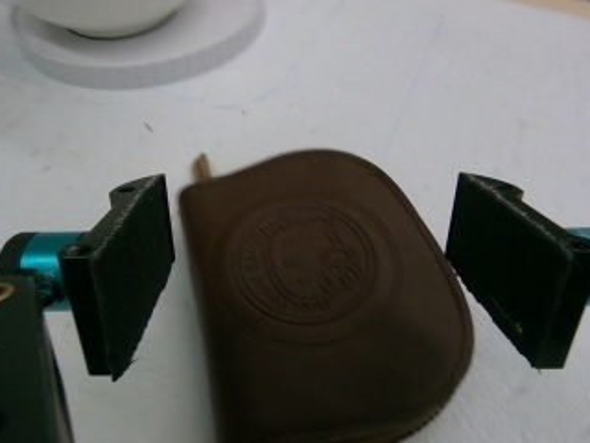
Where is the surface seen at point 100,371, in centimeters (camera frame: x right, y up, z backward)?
(-3.9, -3.0, -7.8)

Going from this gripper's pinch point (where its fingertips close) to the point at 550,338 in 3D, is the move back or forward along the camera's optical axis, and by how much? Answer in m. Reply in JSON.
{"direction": "back", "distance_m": 0.029}

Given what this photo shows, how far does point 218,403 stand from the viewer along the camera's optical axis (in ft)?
0.35

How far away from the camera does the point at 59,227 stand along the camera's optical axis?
0.17 m

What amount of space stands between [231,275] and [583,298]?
0.291ft

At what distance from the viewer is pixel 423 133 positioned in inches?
8.29

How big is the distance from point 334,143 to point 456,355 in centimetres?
12.1

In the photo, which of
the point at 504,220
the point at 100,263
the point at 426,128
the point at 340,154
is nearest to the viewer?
the point at 100,263

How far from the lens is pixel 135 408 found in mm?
127

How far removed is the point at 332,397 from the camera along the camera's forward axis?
0.346 feet

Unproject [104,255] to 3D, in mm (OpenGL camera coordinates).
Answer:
(-37, -7, -76)

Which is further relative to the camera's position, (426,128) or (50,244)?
(426,128)

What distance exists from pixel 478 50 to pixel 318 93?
115 mm

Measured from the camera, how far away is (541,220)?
0.09 meters

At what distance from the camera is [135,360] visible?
136 mm

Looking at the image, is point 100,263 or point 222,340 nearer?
point 100,263

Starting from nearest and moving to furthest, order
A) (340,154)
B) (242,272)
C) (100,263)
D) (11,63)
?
(100,263) → (242,272) → (340,154) → (11,63)

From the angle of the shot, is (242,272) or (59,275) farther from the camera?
(242,272)

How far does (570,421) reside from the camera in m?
0.13

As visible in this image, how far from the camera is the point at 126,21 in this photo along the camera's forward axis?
0.22 meters

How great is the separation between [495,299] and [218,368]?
74mm

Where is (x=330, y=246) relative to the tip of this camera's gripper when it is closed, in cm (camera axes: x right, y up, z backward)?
(0.8, 0.0, -2.1)

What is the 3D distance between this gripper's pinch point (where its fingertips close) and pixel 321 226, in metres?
0.03

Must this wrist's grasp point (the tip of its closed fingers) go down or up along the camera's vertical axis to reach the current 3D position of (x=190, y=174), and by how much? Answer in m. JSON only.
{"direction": "up", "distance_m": 0.031}

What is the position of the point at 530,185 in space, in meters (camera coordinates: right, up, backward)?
(0.108, 0.017, -0.189)

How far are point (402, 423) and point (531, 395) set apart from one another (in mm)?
58

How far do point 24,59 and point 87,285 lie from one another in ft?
0.79
